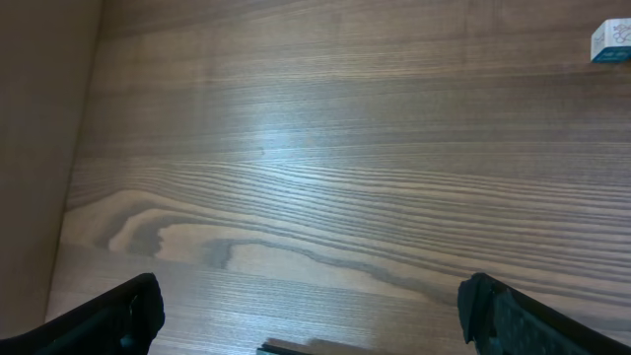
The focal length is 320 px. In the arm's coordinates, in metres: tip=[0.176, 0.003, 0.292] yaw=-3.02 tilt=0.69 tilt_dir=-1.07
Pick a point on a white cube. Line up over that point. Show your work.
White cube: at (612, 35)
Where the gripper would land: (390, 250)
Error right in the picture ≈ 0.231 m
Error up in the picture ≈ 0.220 m
Picture right, in the arm's axes = (cos(yaw), sin(yaw)) = (cos(-3.02), sin(-3.02)) = (-0.993, -0.121)
Picture up, in the arm's axes = (-sin(yaw), cos(yaw)) = (0.121, -0.993)
Move = error right × picture right + error up × picture up = 0.231 × (-0.993, -0.121) + 0.220 × (0.121, -0.993) = (-0.203, -0.246) m
Goal = tip + move = (0.176, 0.003) + (-0.203, -0.246) = (-0.027, -0.243) m
Distance to move = √((-0.203)² + (-0.246)²) = 0.319 m
Lined up already (within 0.02 m)? 0.319 ≥ 0.02, so no
